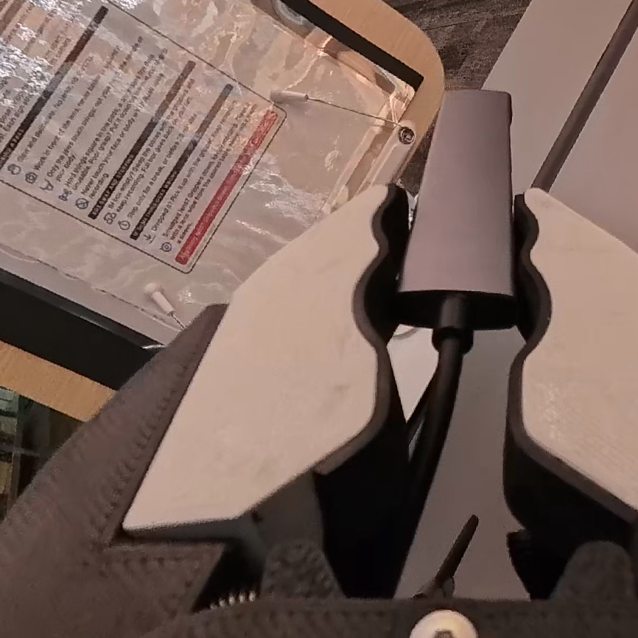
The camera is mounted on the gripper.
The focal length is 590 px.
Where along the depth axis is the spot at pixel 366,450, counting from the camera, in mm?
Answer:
Roughly 74 millimeters.
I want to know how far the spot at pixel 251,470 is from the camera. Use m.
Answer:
0.076 meters or so.
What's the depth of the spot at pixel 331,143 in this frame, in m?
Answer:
I'd estimate 0.406 meters.
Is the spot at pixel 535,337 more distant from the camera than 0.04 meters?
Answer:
Yes
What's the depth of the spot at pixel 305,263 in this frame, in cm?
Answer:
It's about 10.6 centimeters away.
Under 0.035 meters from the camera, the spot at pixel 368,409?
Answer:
No
